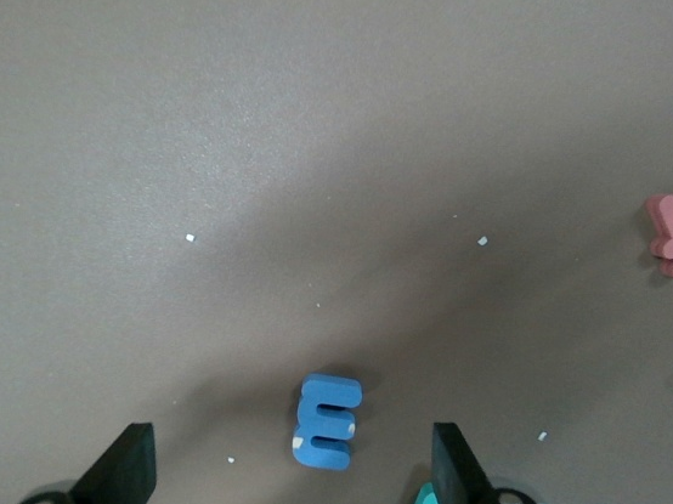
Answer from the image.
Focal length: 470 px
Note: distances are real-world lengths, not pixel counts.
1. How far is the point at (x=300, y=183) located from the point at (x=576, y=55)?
11.5 cm
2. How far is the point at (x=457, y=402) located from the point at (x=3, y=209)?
19.6 cm
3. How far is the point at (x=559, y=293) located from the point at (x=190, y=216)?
15.0 cm
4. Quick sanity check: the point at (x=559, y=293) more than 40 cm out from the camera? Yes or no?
no
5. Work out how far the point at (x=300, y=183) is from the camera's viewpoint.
18.1 cm
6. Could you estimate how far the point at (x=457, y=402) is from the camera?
19.4 cm
